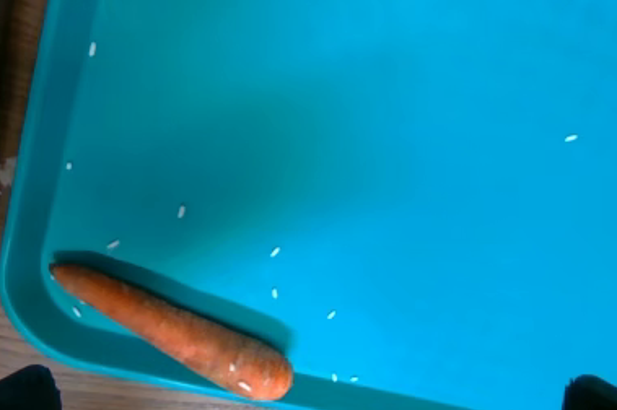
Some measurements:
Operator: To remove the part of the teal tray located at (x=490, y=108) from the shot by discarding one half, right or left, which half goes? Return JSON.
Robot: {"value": "right"}
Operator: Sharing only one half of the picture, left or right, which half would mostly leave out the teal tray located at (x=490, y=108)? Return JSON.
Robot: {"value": "left"}
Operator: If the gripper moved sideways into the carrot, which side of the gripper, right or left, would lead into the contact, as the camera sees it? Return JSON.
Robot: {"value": "left"}
